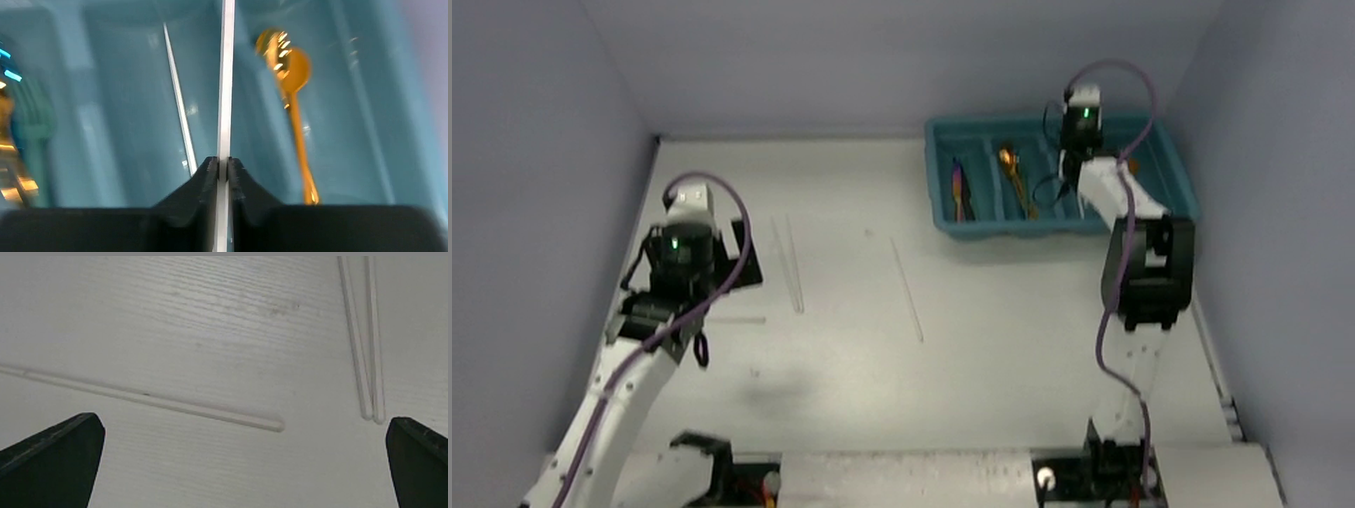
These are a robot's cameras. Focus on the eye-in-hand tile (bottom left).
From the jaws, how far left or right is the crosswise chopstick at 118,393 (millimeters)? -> 94 millimetres left
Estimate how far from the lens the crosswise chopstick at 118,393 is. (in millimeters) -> About 336 millimetres
